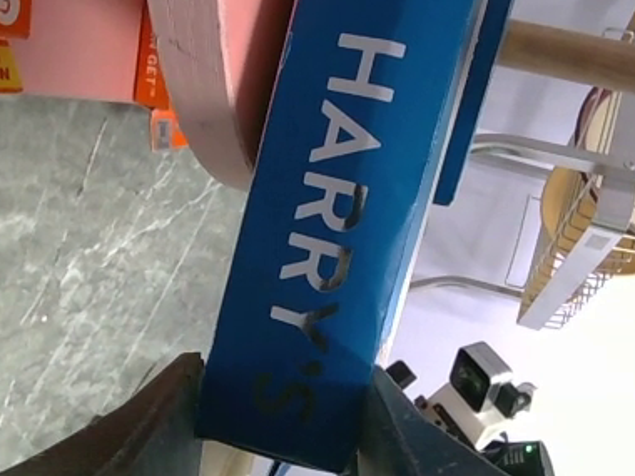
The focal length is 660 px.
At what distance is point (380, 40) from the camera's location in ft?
0.409

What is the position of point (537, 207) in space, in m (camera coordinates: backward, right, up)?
(-0.984, 0.327, 0.043)

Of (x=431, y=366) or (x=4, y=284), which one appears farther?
(x=431, y=366)

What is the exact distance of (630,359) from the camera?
0.934 meters

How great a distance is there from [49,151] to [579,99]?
0.743 m

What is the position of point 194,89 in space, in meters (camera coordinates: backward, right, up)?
(-0.131, -0.024, 0.029)

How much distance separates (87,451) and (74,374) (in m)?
0.424

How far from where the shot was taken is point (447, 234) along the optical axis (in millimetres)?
1026

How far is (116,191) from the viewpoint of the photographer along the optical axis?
18.49 inches

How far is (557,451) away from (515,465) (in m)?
0.462

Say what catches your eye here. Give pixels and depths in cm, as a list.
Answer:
- pink shelf (204, 59): 12.5 cm
- blue pack (338, 176): 12.5 cm

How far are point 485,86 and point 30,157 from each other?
0.824 feet

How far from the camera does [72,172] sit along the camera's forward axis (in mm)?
416

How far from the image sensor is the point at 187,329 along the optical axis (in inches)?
26.56

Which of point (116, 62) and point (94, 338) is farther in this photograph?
point (94, 338)

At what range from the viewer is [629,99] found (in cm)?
57.8

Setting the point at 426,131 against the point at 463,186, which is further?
the point at 463,186

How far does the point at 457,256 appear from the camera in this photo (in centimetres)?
101.6
